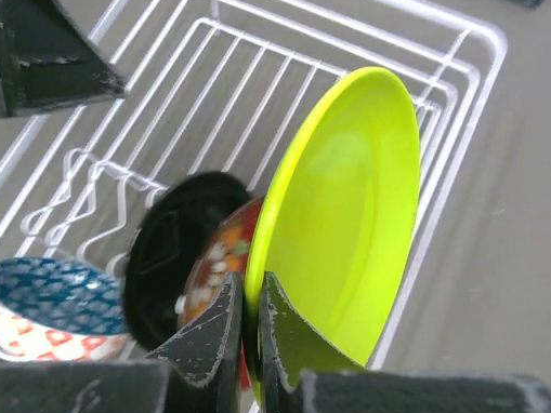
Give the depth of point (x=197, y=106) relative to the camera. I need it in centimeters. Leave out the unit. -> 45.3
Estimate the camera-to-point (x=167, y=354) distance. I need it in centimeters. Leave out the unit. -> 7.8
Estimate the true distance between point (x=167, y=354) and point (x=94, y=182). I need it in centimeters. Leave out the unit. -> 39.0
